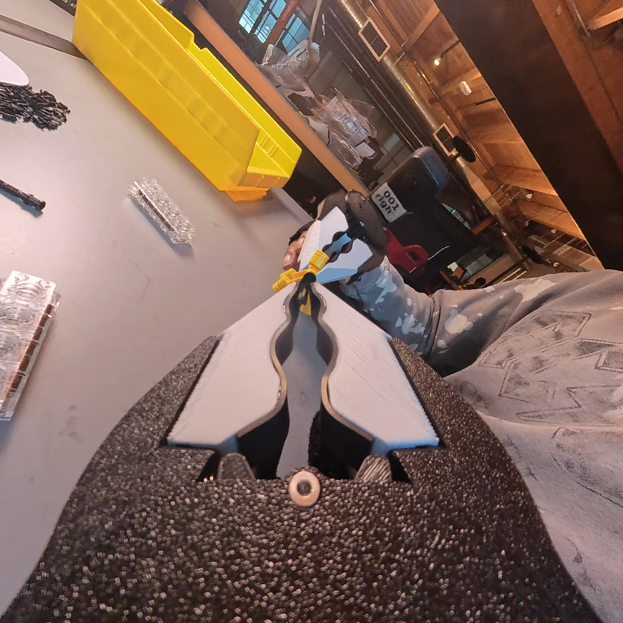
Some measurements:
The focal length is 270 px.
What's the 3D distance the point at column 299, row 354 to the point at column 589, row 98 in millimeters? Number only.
4643
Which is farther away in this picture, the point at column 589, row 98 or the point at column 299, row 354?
point at column 589, row 98
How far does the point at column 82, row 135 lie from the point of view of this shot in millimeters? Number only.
262
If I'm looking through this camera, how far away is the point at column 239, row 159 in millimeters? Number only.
368
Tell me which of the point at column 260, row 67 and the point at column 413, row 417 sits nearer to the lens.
point at column 413, row 417
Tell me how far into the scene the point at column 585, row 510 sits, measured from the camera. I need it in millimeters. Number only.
186
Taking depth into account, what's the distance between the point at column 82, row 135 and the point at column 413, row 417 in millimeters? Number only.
367
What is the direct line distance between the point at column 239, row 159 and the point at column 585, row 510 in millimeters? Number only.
476
